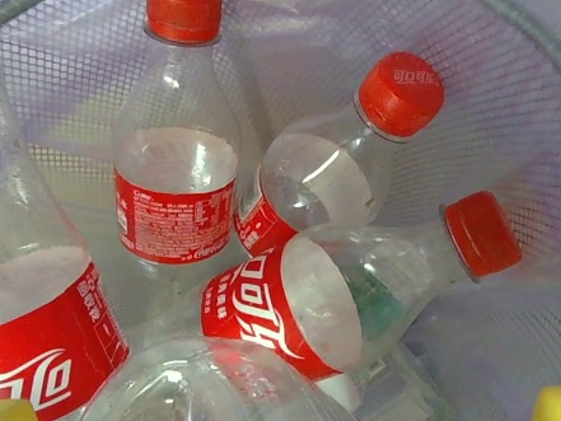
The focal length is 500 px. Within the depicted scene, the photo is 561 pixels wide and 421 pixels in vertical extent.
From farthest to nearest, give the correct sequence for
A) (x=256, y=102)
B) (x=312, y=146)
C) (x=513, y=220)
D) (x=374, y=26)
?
1. (x=256, y=102)
2. (x=312, y=146)
3. (x=374, y=26)
4. (x=513, y=220)

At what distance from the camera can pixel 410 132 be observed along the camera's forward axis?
19.4 cm

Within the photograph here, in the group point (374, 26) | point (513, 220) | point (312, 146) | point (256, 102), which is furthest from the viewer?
point (256, 102)

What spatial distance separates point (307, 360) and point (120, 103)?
0.514 feet

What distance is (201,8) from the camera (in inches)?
7.72

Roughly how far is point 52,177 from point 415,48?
179 millimetres

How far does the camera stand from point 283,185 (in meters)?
0.236

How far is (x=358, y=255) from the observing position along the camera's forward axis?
0.194 metres

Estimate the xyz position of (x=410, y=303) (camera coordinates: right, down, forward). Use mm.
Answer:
(51, 36, 194)

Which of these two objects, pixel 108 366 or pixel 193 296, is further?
pixel 193 296

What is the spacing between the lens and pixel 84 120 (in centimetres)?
24.5

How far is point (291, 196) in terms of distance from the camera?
233mm

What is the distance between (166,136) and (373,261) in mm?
106

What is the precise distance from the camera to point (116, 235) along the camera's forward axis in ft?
0.902

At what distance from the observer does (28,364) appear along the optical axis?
0.172m

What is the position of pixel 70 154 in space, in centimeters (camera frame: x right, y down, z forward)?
(-10.5, -2.8, 24.7)

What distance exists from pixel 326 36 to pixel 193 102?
0.211 ft

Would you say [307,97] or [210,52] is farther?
[307,97]

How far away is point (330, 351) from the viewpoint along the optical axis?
0.190 meters

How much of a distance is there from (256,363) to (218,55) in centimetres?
14.2

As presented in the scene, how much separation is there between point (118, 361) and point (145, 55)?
0.140m

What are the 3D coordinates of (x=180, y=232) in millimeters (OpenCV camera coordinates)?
(-48, 10, 237)
